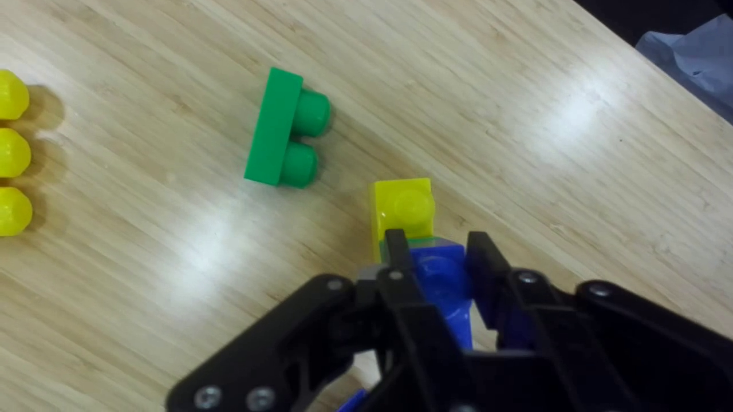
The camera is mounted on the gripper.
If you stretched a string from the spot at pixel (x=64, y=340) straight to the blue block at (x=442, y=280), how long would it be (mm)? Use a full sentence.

The spot at pixel (x=64, y=340) and the blue block at (x=442, y=280) sit about 235 millimetres from each other.

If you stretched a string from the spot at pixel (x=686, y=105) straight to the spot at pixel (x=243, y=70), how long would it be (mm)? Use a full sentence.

The spot at pixel (x=686, y=105) and the spot at pixel (x=243, y=70) sit about 303 millimetres from each other.

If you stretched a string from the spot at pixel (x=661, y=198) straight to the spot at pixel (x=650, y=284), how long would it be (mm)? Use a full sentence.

The spot at pixel (x=661, y=198) and the spot at pixel (x=650, y=284) sit about 61 millimetres from each other.

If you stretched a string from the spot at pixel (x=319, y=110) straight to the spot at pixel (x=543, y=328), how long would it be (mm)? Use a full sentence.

The spot at pixel (x=319, y=110) and the spot at pixel (x=543, y=328) sit about 181 millimetres from each other.

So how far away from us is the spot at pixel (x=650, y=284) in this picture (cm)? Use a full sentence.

The spot at pixel (x=650, y=284) is at a depth of 29.4 centimetres.

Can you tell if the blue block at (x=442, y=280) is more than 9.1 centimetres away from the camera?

yes

